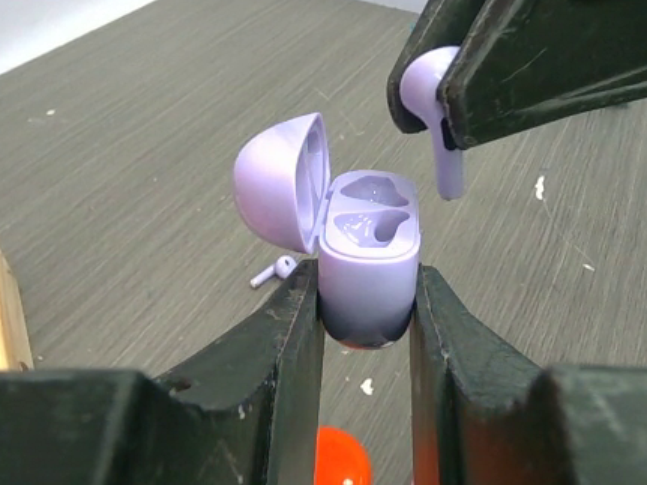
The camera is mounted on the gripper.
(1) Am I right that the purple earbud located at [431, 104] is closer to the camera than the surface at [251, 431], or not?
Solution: no
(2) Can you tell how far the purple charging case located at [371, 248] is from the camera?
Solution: about 11.2 centimeters
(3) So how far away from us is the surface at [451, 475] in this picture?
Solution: about 6.8 centimeters
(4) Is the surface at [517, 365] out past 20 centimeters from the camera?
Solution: no
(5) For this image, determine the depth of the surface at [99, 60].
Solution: about 65.0 centimeters
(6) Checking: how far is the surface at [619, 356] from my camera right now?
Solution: about 35.0 centimeters
